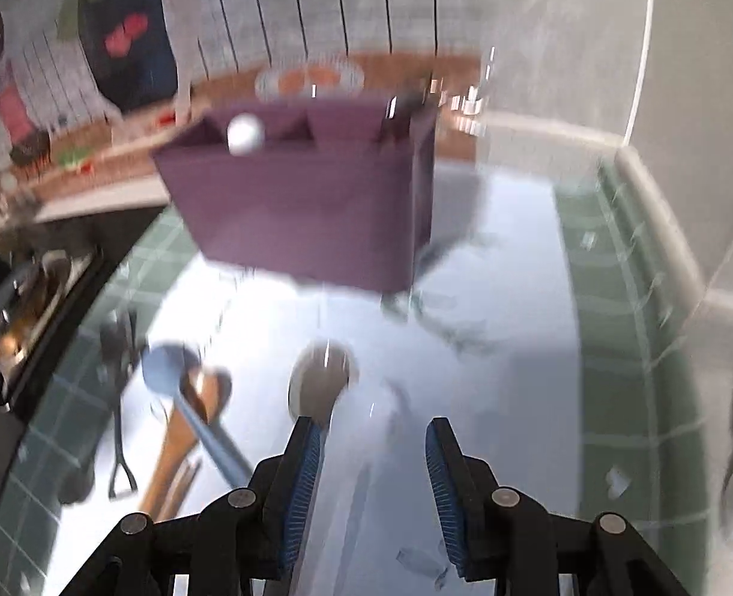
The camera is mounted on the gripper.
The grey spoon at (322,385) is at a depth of 7.9in.
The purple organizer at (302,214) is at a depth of 8.1in.
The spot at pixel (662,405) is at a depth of 6.0in.
